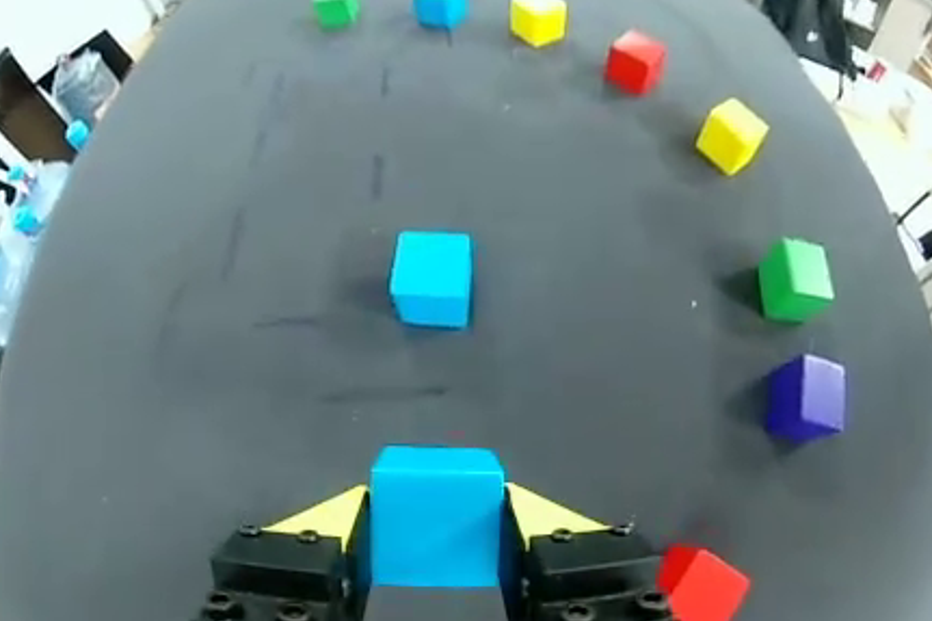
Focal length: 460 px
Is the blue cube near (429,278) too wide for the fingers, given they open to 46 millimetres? no
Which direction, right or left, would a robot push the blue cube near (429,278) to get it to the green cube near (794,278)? right
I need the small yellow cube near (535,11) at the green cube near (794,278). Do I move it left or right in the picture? right
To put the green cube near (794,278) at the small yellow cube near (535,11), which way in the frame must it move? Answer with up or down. up
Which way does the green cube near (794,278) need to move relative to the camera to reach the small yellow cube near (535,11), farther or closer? farther
